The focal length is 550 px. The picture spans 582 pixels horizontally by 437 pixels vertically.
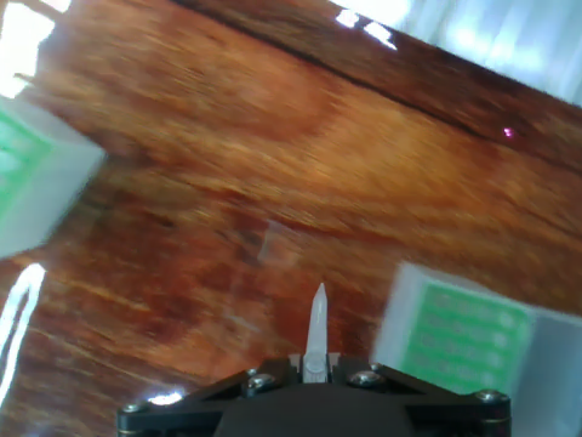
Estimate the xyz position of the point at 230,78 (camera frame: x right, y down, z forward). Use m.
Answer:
(-0.060, -0.142, 0.558)

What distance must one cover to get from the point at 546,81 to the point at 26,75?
1.722 feet

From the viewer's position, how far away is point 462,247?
55.7cm

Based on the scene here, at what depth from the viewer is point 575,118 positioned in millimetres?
541

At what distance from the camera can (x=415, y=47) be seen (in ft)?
1.79

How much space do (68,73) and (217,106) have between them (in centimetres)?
15.2

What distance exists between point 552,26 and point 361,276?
318mm

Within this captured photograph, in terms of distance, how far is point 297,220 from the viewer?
22.22 inches

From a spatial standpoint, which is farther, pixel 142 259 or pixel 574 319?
pixel 142 259

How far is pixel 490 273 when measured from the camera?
558 millimetres

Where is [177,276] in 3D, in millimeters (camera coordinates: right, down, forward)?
(-117, 59, 575)

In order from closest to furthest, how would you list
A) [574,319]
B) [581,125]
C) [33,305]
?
[574,319]
[581,125]
[33,305]

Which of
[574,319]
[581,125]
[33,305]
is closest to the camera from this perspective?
[574,319]

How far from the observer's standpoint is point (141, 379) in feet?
1.92

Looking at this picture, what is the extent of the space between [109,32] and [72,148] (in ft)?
0.46

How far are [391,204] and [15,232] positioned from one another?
34.8cm

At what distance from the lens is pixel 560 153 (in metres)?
0.55

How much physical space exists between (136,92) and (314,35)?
7.43 inches

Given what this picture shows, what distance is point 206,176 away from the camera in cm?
56.6

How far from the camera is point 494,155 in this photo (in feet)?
1.80

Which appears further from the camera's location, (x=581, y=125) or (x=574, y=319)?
(x=581, y=125)

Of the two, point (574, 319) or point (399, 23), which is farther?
point (399, 23)

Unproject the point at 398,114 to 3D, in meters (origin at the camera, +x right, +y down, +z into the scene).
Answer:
(0.109, -0.106, 0.551)
